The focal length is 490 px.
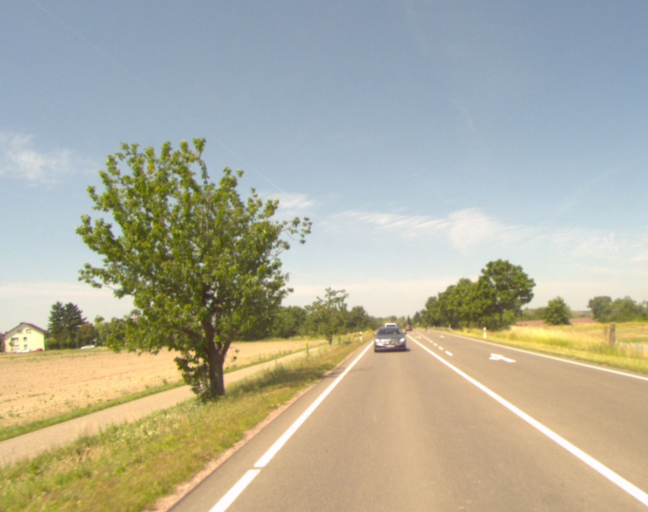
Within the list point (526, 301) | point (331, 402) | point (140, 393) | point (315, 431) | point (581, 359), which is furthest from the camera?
point (526, 301)

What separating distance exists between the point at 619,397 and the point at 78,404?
72.3 feet

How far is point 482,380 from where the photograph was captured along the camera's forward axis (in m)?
12.9

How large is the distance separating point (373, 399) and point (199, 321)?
4.56 meters

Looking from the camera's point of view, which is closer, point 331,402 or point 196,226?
point 331,402

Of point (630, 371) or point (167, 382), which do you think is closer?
point (630, 371)

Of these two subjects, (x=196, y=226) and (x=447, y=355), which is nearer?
(x=196, y=226)

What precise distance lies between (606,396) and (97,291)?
13.9 meters

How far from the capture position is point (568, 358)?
1845cm

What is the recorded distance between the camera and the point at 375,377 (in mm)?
14856

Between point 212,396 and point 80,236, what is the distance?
5.79m

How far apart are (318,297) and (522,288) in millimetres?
21858

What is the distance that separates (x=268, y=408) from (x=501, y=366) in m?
10.3

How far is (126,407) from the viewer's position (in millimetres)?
20115

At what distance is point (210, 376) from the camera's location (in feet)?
51.3

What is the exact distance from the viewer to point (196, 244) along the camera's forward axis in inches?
598

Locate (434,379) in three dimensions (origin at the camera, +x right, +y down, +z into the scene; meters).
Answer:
(3.29, 3.61, 13.75)

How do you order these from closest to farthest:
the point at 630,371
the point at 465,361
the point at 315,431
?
the point at 315,431
the point at 630,371
the point at 465,361

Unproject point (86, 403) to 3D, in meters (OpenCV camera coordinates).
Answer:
(-10.55, 6.77, 22.98)

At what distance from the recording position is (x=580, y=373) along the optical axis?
1345 centimetres

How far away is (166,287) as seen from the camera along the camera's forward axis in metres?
13.9

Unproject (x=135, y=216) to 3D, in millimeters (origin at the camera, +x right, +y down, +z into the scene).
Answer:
(-5016, -982, 14540)

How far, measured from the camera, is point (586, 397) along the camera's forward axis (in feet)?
30.3
